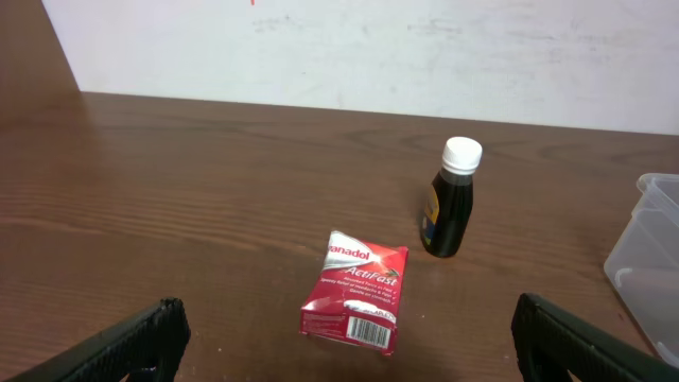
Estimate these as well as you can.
With respect to the gripper tips, the lateral displacement of the packet is 0.6 centimetres right.
The gripper's remaining advance to be level with the packet is 11.0 centimetres.
